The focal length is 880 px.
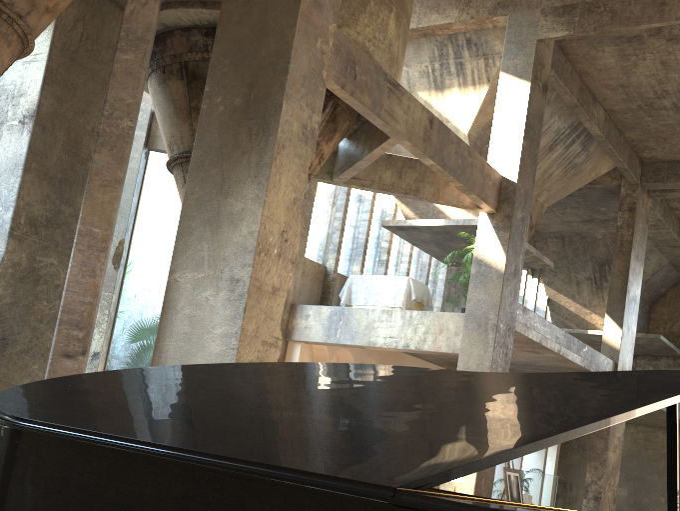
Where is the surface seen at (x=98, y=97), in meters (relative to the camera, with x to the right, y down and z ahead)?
(-3.02, -1.96, 11.22)

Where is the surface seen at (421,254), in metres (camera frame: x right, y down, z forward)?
(2.02, -0.01, 21.72)

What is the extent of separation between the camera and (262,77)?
8874 millimetres

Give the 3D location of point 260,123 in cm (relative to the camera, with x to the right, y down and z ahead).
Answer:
(-78, -128, 872)

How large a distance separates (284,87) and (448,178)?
17.6 ft

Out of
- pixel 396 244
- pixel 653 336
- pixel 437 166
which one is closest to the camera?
pixel 437 166

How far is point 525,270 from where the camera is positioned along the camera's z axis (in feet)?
87.4

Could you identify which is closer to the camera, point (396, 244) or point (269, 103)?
point (269, 103)

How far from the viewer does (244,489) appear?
958mm

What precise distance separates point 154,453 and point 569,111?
737 inches

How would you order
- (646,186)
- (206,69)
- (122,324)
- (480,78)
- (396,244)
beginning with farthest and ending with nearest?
(396,244) > (122,324) > (646,186) > (480,78) > (206,69)

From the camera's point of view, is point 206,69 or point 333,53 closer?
point 333,53

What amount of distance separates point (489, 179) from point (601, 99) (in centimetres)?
530

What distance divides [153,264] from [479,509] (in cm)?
5689

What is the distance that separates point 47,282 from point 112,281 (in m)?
3.28

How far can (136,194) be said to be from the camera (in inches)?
567

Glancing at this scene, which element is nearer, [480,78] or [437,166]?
[437,166]

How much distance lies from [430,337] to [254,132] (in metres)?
7.47

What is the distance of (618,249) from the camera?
69.0 feet

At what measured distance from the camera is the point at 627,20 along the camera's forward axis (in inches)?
571

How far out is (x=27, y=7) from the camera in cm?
874

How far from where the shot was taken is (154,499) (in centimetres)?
104

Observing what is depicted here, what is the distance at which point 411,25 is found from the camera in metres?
16.9
